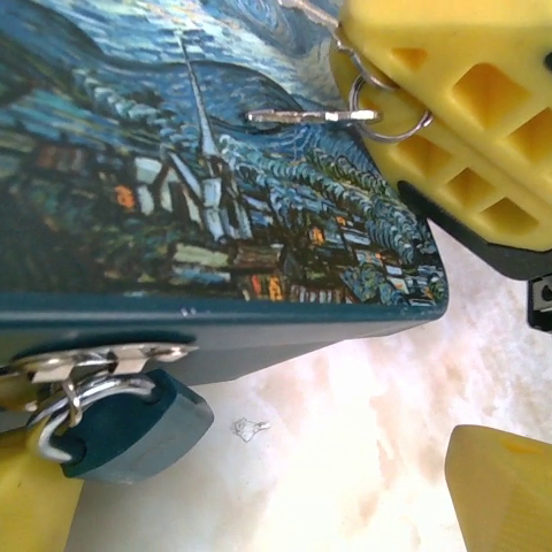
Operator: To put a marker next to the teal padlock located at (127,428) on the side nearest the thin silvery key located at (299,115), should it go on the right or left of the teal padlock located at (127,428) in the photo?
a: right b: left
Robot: a
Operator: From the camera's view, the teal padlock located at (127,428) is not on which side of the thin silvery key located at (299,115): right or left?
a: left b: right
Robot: b
